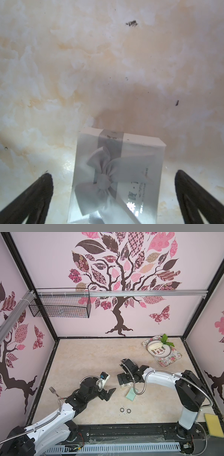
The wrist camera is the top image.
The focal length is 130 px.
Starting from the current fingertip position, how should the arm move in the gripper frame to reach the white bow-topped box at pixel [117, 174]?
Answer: Right by 2 mm, up by 1 mm, forward by 3 mm
